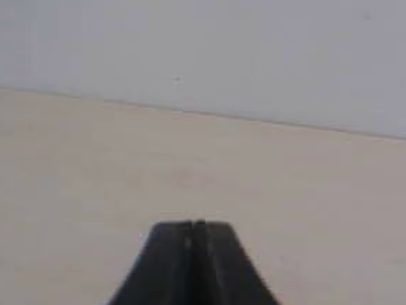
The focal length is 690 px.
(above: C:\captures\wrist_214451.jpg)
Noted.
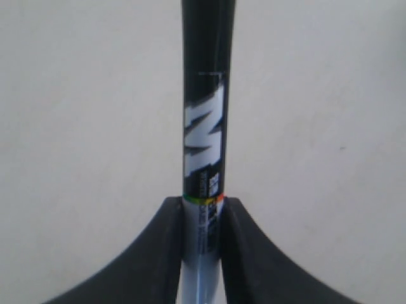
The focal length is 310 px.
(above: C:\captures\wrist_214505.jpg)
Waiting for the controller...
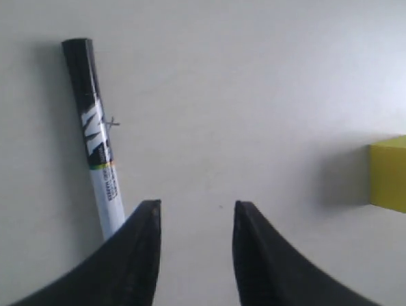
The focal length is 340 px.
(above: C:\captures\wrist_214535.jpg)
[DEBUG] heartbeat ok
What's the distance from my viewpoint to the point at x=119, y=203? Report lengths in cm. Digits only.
22.0
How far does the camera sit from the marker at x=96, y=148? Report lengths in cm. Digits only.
20.5
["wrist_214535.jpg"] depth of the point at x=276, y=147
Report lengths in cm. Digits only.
28.2
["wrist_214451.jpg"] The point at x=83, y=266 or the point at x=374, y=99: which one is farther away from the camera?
point at x=374, y=99
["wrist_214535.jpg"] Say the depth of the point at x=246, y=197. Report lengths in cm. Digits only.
27.5
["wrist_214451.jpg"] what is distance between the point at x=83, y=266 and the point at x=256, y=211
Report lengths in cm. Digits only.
15.3
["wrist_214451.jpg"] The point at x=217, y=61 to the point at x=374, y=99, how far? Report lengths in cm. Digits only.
16.1
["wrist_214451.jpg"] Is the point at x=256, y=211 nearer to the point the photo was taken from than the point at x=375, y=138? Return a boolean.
True
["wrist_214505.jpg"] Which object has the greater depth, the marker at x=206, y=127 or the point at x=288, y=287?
marker at x=206, y=127
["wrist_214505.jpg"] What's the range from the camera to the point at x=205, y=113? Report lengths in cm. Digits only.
8.4
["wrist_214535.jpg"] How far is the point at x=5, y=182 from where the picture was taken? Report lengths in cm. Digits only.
19.7
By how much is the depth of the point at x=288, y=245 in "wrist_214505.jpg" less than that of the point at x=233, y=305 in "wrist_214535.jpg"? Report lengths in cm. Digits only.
7.0
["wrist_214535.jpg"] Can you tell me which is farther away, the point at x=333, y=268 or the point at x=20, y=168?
point at x=333, y=268
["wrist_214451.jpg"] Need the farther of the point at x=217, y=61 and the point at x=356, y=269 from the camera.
point at x=217, y=61
